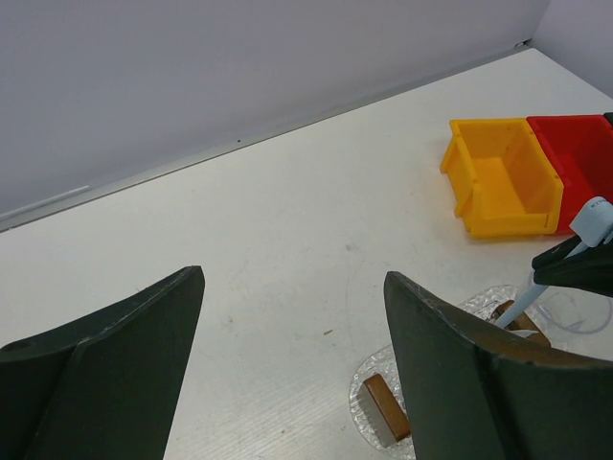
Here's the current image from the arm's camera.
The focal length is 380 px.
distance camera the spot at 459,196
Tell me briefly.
56.7 cm, roughly.
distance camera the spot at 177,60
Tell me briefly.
52.9 cm, roughly.
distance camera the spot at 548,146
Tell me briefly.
53.5 cm, roughly.
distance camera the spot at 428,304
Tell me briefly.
10.3 cm, roughly.
